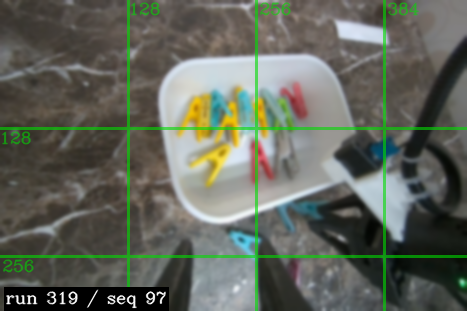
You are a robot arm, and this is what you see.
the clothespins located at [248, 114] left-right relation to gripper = Right.
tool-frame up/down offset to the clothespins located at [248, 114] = 1.4 cm up.
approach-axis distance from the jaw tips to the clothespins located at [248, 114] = 16.7 cm.
